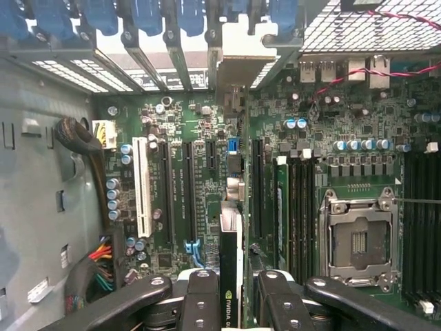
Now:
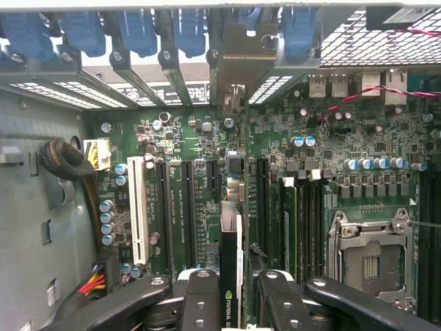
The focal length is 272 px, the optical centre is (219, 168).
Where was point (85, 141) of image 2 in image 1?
[93, 122]
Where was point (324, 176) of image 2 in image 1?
[314, 155]
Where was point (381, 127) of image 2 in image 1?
[367, 110]
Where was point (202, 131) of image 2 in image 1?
[201, 114]
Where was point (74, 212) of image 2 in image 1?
[83, 187]
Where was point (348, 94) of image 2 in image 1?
[335, 79]
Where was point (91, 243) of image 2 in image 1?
[98, 216]
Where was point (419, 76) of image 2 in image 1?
[402, 63]
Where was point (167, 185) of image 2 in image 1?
[169, 164]
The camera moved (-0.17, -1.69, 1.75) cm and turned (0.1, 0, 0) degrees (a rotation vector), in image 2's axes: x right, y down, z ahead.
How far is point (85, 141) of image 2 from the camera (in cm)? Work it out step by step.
Same point in image 1: (93, 122)
Lens distortion: small
Corrected for the turn = (93, 122) rotated by (-0.1, 0, 0) degrees = (93, 122)
Shift in y = 122 - 141 = -19 px
Pixels from centre = 122 - 168 = -46 px
Depth = (focal length · move down - pixels from centre · move ahead) / shift = (272 · (-1.69) - (-46) · 1.75) / (-19) = (-459.68 - (-80.5)) / (-19) = -379.18 / (-19) = 20.0 cm
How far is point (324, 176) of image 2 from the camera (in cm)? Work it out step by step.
Same point in image 1: (314, 155)
Lens distortion: small
Corrected for the turn = (314, 155) rotated by (-0.1, 0, 0) degrees = (314, 155)
Shift in y = 155 - 176 = -21 px
Pixels from centre = 155 - 168 = -13 px
Depth = (focal length · move down - pixels from centre · move ahead) / shift = (272 · (-1.69) - (-13) · 1.75) / (-21) = (-459.68 - (-22.75)) / (-21) = -436.93 / (-21) = 20.8 cm
